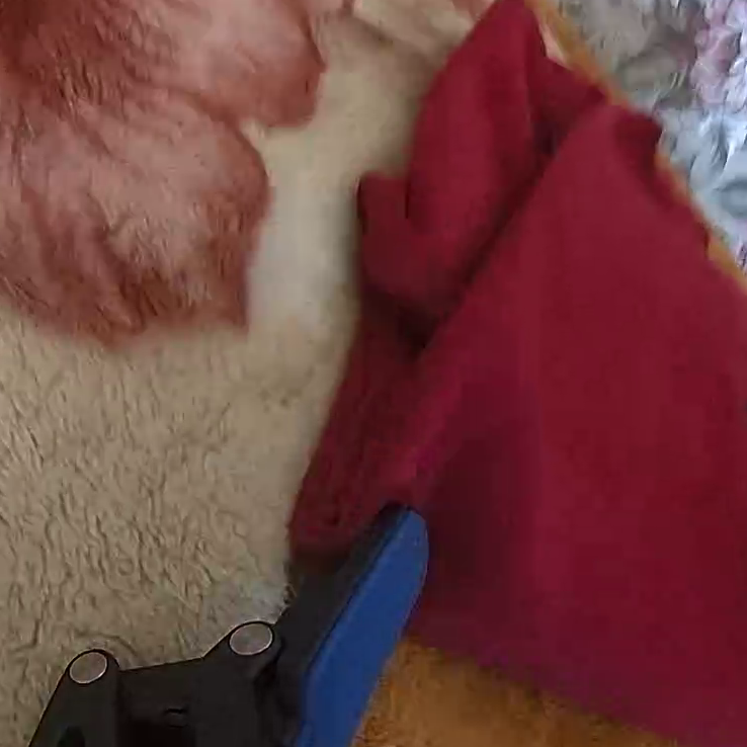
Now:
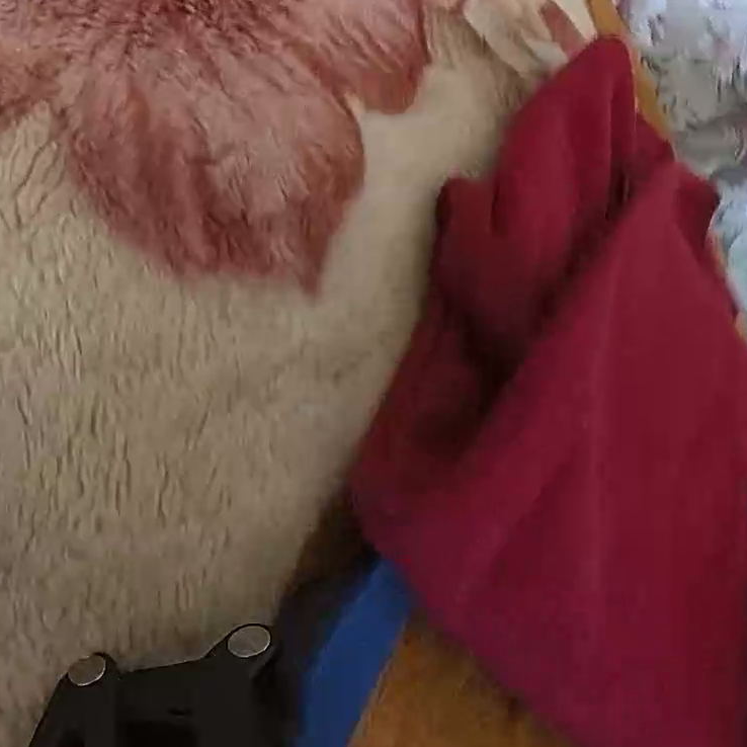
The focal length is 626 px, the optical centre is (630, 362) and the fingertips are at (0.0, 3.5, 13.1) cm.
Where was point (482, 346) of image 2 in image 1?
[424, 333]
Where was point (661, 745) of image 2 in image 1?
[696, 690]
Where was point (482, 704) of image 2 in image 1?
[500, 687]
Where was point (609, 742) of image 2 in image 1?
[639, 699]
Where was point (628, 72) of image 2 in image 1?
[534, 24]
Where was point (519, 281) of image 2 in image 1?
[446, 257]
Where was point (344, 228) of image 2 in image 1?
[260, 254]
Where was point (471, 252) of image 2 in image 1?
[390, 242]
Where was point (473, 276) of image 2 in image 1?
[398, 266]
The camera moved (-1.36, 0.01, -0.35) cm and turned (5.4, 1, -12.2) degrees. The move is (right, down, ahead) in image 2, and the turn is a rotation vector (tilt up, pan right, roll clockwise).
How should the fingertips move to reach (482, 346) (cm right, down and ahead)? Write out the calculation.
Match in image 1: (424, 333)
Lens distortion: small
Without the rotation = (424, 333) rotated by (-5.4, -1, 12.2) degrees = (417, 347)
Disparity in x = 417 - 482 = -65 px
Pixels from centre = 417 - 630 = -213 px
Depth = (focal length · move right - pixels from centre · move ahead) / disparity = (626 · (-1.36) - (-213) · (-0.35)) / (-65) = (-851.36 - 74.55) / (-65) = -925.91 / (-65) = 14.2 cm
Right of the camera = (x - centre x) · depth / focal length = (482 - 630) · 14.2 / 626 = -3.4 cm
Down from the camera = (y - centre y) · depth / focal length = (346 - 362) · 14.2 / 626 = -0.4 cm
Offset = (right, down, depth) - fingertips = (-3.4, -0.4, 14.2) - (0.0, 3.5, 13.1) = (-3.4, -3.9, 1.1) cm
Between the fingers? no
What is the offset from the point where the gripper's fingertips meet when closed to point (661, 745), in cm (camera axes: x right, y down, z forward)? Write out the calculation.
Match in image 1: (696, 690)
Lens distortion: too large to triangulate
Depth by eye ≈ 14.9 cm
Right of the camera ≈ 0.9 cm
Down from the camera ≈ 10.5 cm
Offset = (right, down, depth) - fingertips = (0.9, 10.5, 14.9) - (0.0, 3.5, 13.1) = (0.9, 7.0, 1.8) cm
Between the fingers? no
